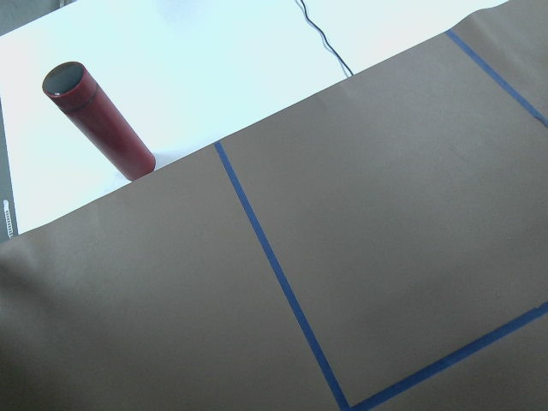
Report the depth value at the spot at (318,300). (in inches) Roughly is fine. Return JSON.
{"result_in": 19}

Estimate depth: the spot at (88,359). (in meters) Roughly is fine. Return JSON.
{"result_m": 0.48}

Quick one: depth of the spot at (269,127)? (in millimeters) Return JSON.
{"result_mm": 597}

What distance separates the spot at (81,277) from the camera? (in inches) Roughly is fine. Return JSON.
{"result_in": 21}

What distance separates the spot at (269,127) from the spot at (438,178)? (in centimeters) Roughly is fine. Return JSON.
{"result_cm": 25}

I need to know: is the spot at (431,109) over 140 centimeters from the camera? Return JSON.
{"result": false}

